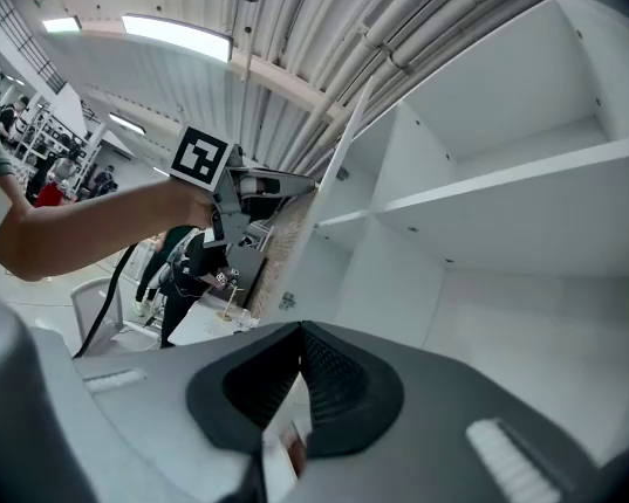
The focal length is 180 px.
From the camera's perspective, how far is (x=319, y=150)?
4.805 ft

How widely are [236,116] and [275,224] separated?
1931mm

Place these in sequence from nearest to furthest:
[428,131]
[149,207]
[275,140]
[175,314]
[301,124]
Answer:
[149,207] < [428,131] < [175,314] < [301,124] < [275,140]

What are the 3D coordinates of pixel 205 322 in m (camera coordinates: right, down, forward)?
(-0.900, 0.607, 1.295)

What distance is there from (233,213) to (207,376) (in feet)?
0.673

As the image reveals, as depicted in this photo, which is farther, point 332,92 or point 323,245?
point 332,92

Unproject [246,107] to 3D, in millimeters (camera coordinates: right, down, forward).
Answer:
(-800, -1721, 1642)

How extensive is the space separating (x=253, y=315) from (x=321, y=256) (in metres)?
1.773

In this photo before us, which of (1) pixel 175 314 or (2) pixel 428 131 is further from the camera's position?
(1) pixel 175 314

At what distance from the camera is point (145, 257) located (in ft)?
7.720

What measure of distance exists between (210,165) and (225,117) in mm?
2719

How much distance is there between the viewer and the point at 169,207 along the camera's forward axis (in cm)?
18.1

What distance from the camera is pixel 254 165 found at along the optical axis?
2895 millimetres

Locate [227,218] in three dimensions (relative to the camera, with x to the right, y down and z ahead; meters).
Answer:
(-0.118, -0.044, 0.222)

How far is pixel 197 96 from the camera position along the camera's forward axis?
61.79 inches

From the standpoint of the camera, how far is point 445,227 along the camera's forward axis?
0.209m

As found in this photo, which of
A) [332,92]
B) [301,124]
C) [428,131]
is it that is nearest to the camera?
[428,131]

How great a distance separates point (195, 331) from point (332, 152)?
1.815 m

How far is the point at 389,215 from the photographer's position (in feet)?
0.804

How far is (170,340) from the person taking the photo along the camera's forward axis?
0.832m

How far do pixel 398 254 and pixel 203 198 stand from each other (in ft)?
1.004

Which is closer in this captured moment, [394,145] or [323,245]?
[394,145]

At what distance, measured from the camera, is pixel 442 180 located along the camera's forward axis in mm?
353
